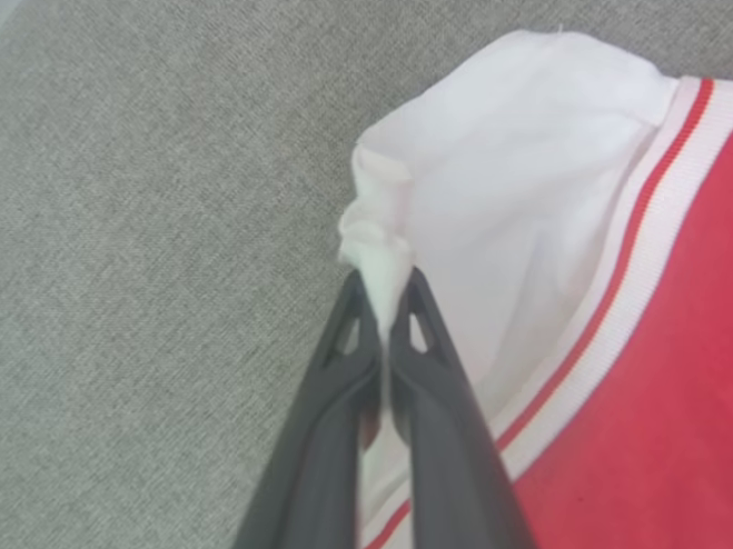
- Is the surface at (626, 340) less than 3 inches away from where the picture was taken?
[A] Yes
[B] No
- B
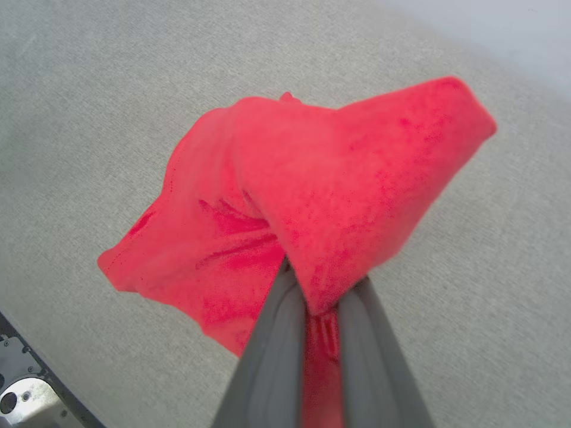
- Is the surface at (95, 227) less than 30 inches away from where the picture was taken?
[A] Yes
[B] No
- A
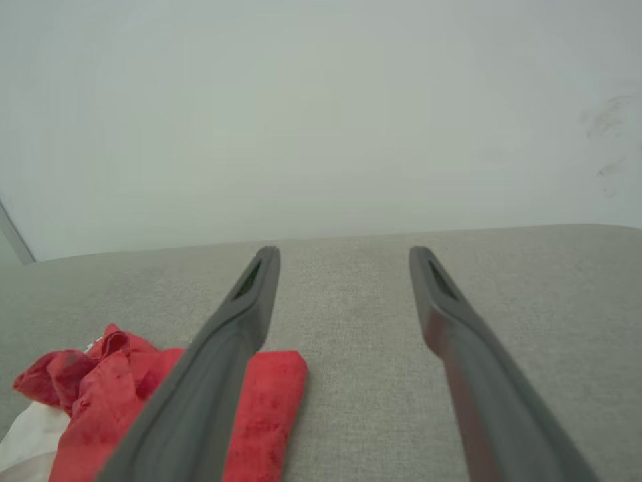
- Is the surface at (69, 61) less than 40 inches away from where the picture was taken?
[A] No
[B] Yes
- B
